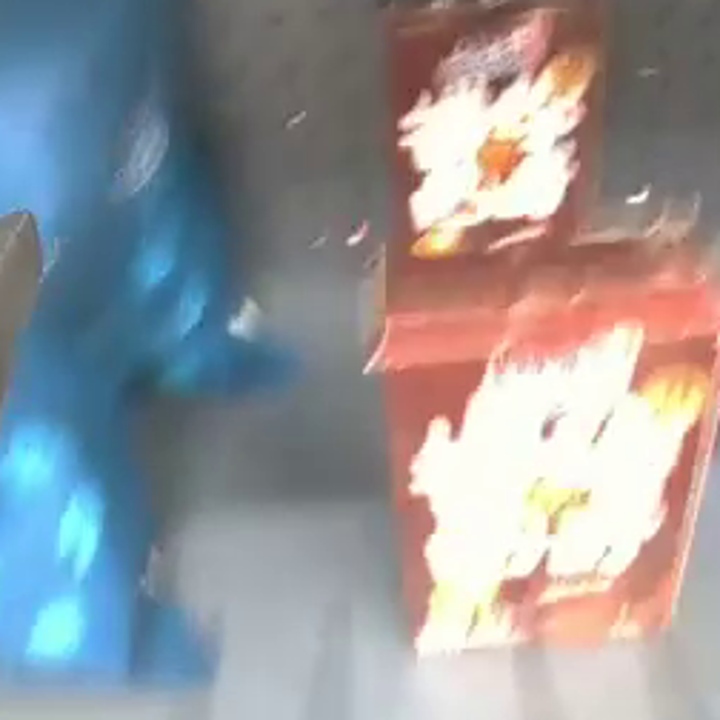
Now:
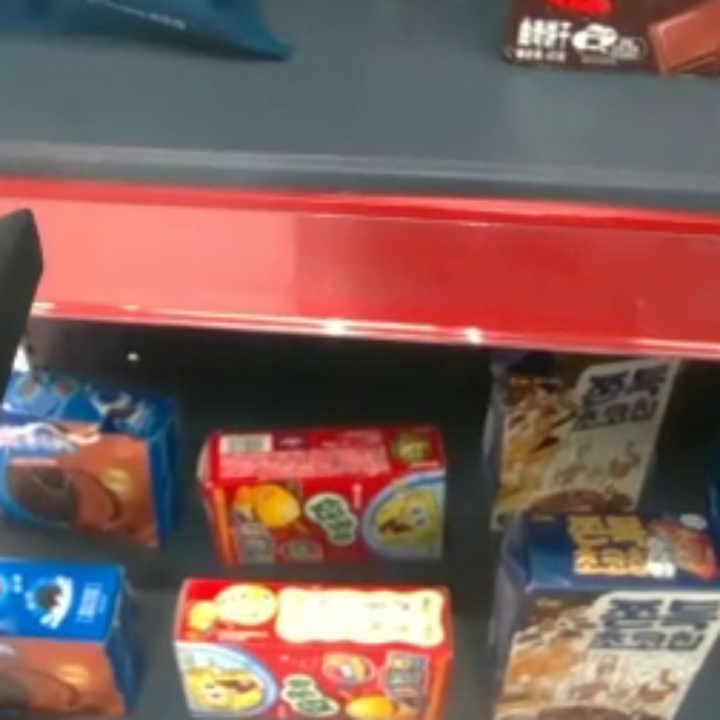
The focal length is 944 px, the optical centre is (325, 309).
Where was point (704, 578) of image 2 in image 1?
out of view
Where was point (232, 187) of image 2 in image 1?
out of view
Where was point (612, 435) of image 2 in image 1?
out of view
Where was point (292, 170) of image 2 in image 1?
out of view
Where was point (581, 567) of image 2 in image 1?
out of view
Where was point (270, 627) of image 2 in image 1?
out of view
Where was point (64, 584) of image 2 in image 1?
out of view
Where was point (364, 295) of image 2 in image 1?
out of view
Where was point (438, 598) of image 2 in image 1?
out of view
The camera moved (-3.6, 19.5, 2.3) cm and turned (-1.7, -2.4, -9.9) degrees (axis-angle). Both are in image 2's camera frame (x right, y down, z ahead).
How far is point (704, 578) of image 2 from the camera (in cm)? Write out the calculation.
Match in image 1: out of view, so can't triangulate
Estimated depth: about 44.2 cm
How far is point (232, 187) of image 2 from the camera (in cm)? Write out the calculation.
Match in image 1: out of view, so can't triangulate
Estimated depth: about 26.4 cm
